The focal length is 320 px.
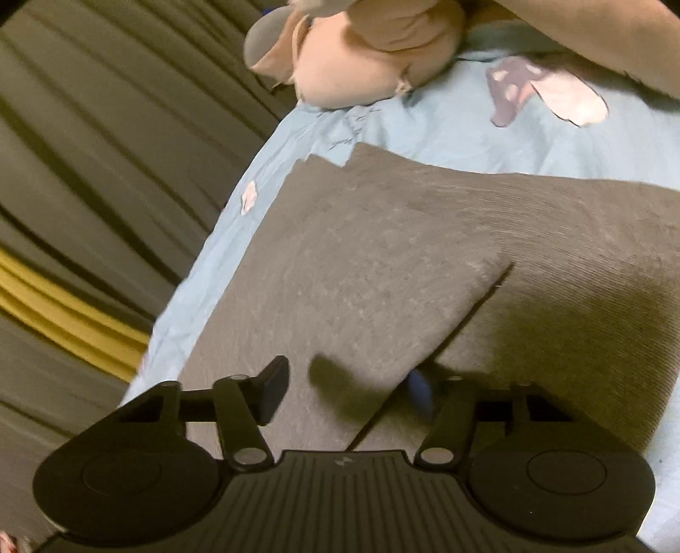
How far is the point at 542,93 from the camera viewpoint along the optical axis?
17.3 centimetres

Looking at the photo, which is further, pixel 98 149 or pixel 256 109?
pixel 256 109

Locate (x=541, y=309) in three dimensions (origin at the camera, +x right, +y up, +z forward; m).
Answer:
(0.088, -0.010, 0.122)

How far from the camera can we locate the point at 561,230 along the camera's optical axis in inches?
4.84

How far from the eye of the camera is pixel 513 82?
0.199m

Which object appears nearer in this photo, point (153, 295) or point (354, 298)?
point (354, 298)

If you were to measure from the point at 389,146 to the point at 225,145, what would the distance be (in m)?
1.007

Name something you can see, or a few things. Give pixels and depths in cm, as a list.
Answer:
- bed (425,123): 24.9 cm

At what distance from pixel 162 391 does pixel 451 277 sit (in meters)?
0.133

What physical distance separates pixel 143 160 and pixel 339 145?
962 mm

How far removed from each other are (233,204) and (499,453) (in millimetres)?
491

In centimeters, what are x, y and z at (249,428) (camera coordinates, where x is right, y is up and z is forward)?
(-2.2, -3.3, 6.7)

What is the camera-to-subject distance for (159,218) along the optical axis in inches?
38.77

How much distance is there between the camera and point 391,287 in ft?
0.554

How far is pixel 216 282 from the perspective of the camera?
37.2 cm

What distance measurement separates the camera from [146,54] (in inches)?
28.93

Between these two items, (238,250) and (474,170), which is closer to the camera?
(474,170)

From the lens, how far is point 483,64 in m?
0.236
